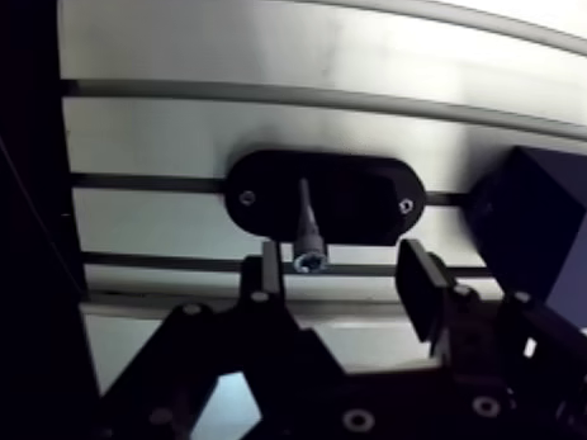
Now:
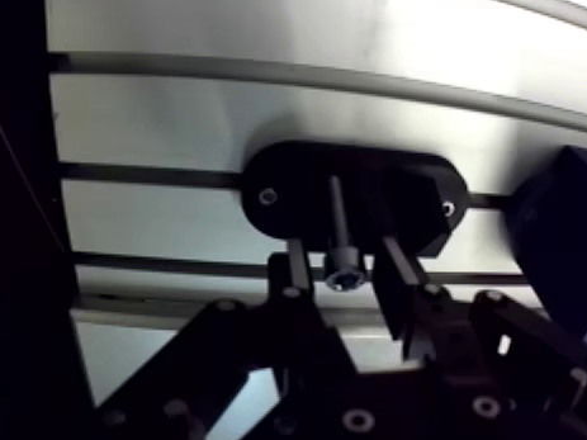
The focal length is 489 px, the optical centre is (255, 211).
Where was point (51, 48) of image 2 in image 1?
[63, 76]
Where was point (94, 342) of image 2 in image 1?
[101, 334]
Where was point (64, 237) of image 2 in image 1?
[72, 240]
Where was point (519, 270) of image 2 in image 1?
[482, 263]
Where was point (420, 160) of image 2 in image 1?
[379, 163]
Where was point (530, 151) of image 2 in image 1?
[482, 152]
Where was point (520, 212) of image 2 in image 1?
[476, 207]
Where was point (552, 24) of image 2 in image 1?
[492, 38]
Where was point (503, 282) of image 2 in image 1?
[470, 274]
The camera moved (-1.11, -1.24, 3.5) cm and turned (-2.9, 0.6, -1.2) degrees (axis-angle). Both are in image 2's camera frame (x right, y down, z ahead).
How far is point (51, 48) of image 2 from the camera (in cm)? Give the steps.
In image 1: (63, 76)
Lens distortion: too large to triangulate
Estimated depth ≈ 17.3 cm
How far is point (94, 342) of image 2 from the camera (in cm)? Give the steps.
In image 1: (101, 334)
Lens distortion: too large to triangulate
Estimated depth ≈ 24.7 cm
